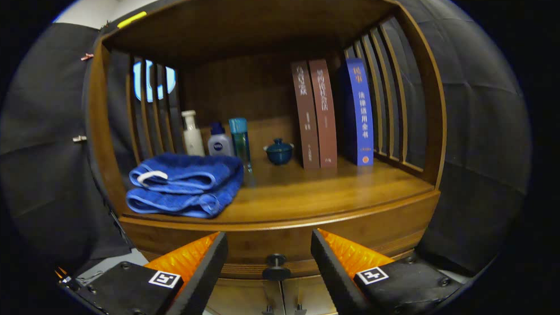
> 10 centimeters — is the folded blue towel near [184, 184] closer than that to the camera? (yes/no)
no
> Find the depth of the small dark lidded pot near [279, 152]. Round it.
Close to 44 centimeters.
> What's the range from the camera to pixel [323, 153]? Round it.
It's 40 centimeters away.
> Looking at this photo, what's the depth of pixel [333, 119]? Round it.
About 38 centimeters.
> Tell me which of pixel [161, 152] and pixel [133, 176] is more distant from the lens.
Pixel [161, 152] is farther.
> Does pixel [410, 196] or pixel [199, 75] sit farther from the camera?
Pixel [199, 75] is further away.
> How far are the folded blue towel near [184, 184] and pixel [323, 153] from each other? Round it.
That's roughly 29 centimeters.
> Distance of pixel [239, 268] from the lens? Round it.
Depth: 22 centimeters.
